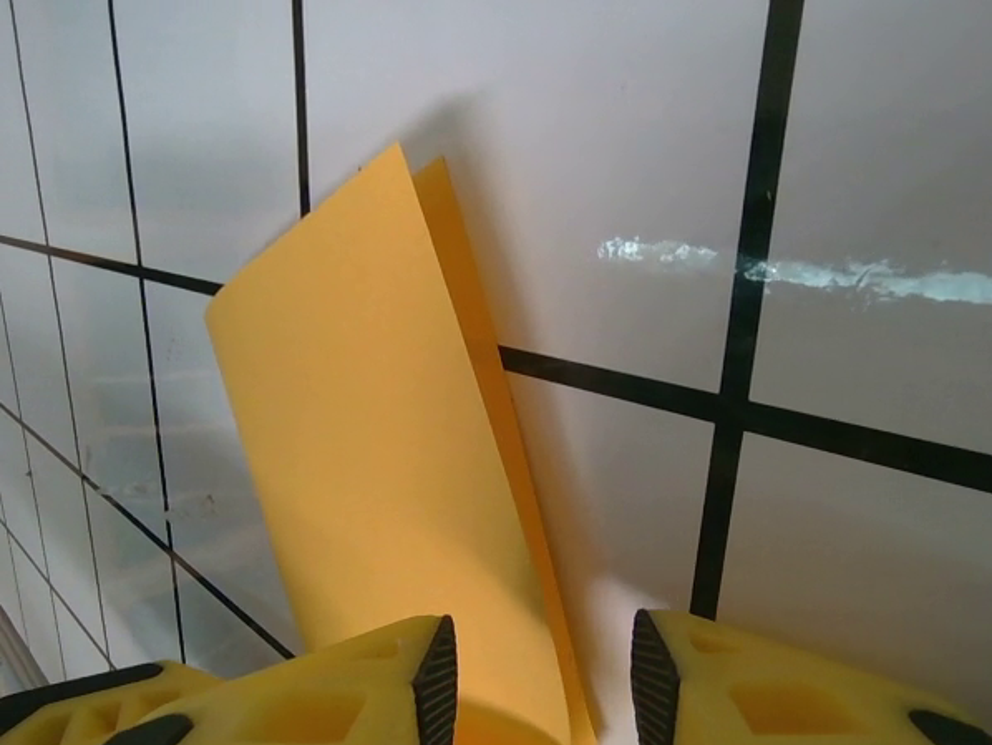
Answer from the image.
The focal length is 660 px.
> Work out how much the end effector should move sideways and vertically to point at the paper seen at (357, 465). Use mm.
left: 38, up: 1
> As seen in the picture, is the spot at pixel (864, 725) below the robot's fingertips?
yes
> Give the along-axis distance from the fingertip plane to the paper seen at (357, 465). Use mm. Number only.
47
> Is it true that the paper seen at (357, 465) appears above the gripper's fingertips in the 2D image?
yes
